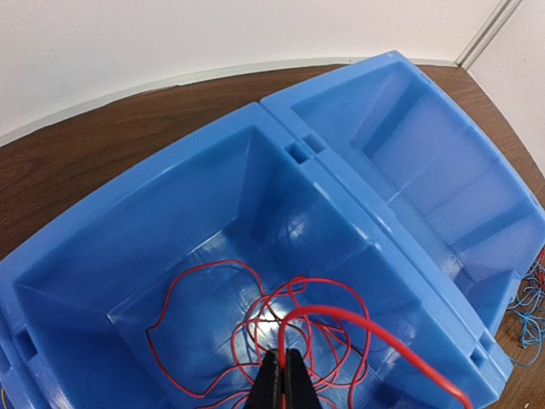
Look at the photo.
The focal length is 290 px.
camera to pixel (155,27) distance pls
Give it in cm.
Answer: About 23.4cm.
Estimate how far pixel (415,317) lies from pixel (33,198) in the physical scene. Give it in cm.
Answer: About 30.5cm.
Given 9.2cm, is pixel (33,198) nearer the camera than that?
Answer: No.
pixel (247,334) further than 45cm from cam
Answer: No.
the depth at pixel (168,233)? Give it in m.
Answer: About 0.153m.
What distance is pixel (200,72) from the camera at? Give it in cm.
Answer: About 30.9cm.
